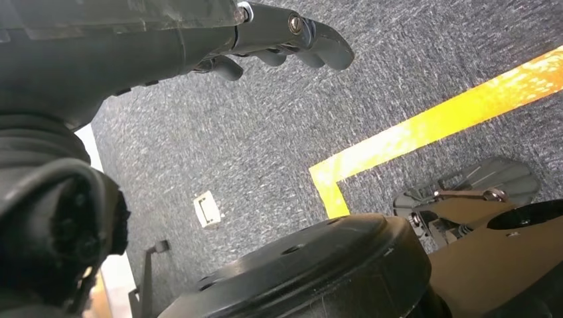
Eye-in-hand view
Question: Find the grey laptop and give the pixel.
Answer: Not in frame

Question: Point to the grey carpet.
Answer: (252,145)

